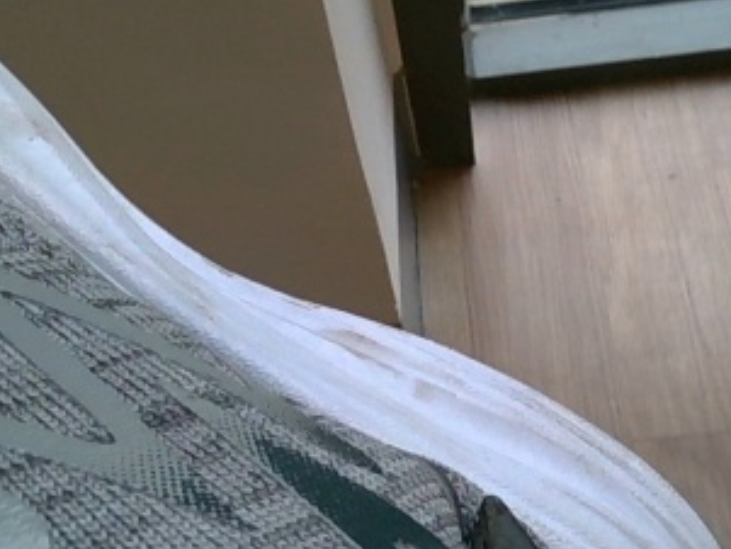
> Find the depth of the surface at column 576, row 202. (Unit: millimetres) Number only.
808
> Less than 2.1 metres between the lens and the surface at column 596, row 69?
Yep
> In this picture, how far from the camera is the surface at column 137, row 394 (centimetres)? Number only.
9.1
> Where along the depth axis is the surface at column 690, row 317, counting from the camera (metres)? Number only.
0.730
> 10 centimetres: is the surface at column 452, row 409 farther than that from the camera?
Yep
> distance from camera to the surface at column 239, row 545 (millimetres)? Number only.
74
